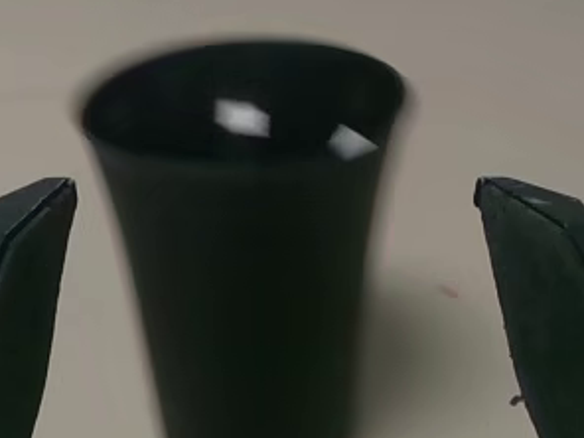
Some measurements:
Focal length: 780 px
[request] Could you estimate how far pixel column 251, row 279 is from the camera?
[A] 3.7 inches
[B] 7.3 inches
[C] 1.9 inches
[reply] B
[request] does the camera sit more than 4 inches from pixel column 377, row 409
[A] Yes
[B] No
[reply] A
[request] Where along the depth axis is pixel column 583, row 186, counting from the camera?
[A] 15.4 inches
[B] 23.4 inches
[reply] A
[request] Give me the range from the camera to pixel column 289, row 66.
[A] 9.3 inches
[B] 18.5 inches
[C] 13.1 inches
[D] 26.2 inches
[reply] A
